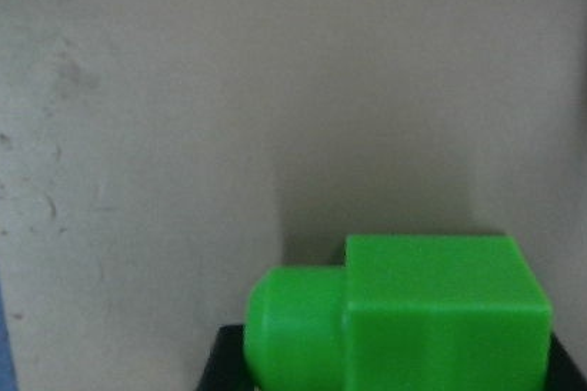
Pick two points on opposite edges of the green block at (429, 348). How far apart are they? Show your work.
Actual size ≈ 5.7 cm
Edges: (246, 348), (547, 348)
Apparent size = 547 - 246 = 301 px
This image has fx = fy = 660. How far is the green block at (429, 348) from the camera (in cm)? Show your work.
Distance = focal length × actual size / apparent size = 660 × 5.7 / 301 = 12.5 cm
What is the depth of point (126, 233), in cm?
15.3
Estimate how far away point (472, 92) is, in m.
0.14
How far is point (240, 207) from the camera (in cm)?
15.1
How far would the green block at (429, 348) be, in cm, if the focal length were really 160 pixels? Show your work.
Distance = focal length × actual size / apparent size = 160 × 5.7 / 301 = 3.0 cm
